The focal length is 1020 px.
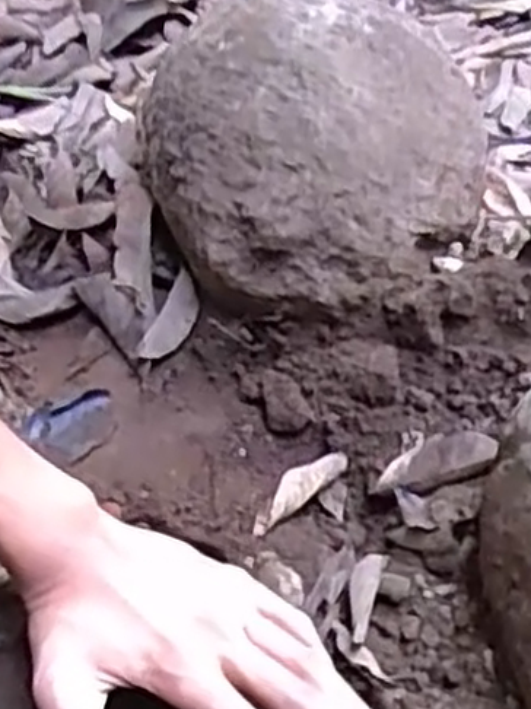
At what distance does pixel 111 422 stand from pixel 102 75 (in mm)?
437

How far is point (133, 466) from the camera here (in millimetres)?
707

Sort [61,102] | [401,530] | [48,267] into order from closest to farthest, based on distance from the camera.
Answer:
1. [401,530]
2. [48,267]
3. [61,102]

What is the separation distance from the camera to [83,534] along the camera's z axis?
45.7cm

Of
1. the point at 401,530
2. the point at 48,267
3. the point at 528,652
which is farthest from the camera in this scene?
the point at 48,267

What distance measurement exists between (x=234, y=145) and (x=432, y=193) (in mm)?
148

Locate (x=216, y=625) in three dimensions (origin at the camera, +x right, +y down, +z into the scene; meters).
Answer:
(-0.021, 0.117, 0.440)

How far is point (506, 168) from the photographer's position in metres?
0.91

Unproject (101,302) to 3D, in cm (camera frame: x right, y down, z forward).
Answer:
(-12.5, -3.9, 77.5)

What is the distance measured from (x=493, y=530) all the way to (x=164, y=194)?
36.0 cm

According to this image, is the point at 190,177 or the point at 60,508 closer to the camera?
the point at 60,508

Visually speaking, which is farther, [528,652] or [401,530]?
[401,530]

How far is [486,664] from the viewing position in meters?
0.59

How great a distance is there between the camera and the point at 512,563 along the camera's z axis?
0.56 meters

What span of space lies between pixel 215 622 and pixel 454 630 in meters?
0.22

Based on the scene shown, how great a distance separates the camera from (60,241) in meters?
0.82

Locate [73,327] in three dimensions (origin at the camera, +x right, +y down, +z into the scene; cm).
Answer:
(-14.8, -2.1, 78.4)

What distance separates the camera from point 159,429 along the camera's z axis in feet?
2.36

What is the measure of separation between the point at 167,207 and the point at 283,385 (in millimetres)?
172

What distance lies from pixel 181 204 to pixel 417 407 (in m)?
0.23

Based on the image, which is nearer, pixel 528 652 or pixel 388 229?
pixel 528 652

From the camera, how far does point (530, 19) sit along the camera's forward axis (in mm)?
1042

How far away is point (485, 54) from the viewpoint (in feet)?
3.29
